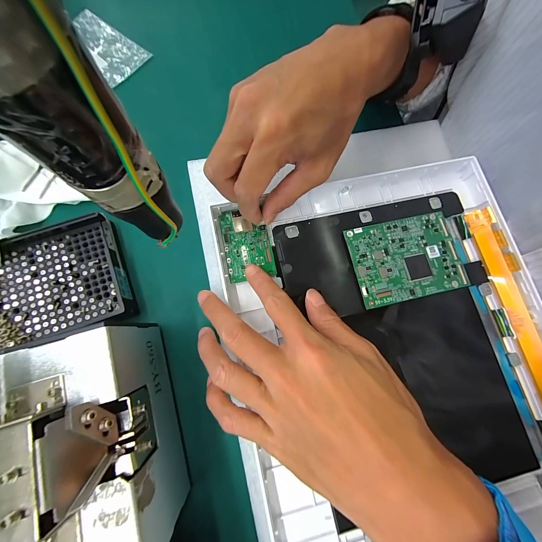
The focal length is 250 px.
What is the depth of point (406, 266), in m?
0.212
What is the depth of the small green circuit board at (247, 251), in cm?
21.3
